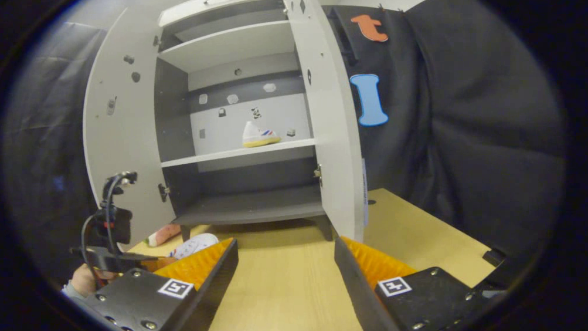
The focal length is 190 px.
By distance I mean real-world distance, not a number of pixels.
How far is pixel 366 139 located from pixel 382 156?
14.1cm

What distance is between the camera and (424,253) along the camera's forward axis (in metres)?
0.365

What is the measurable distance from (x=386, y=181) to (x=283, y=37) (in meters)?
0.935

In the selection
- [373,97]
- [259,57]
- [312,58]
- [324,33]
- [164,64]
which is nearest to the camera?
[324,33]

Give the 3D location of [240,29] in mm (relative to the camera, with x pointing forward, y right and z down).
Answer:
(430, -167, -496)

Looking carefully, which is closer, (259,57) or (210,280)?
(210,280)

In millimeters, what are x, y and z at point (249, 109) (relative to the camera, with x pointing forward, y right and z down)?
(733, -184, -264)

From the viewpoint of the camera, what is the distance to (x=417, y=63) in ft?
2.503

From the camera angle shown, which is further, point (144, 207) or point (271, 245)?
point (271, 245)

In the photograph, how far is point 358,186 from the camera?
0.802ft

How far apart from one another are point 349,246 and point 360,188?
128mm

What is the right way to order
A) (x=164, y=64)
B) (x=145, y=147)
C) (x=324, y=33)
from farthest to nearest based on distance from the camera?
(x=164, y=64) → (x=145, y=147) → (x=324, y=33)

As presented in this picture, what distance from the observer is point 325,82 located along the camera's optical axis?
28.0 centimetres

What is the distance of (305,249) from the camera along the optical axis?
1.698 feet

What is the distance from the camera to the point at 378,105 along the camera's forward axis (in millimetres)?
851

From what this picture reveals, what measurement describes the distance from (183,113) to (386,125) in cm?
96.2

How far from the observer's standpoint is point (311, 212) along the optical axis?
19.71 inches

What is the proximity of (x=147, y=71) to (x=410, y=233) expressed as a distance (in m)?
1.014

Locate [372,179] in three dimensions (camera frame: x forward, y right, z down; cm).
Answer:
(95.9, 42.9, 8.9)

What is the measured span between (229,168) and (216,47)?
56.6cm

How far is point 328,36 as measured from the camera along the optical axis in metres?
0.210

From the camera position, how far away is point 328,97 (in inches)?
11.19
